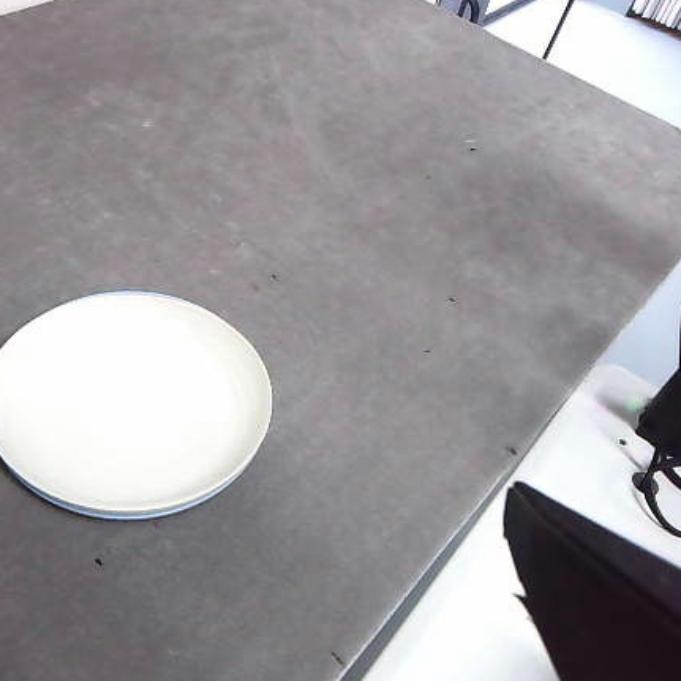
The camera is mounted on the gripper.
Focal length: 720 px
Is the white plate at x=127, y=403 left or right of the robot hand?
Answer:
My answer: left.
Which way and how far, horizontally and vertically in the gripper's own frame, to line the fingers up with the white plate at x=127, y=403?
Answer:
You'd move 9cm left and 16cm down.
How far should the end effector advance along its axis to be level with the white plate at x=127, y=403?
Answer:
38cm forward.
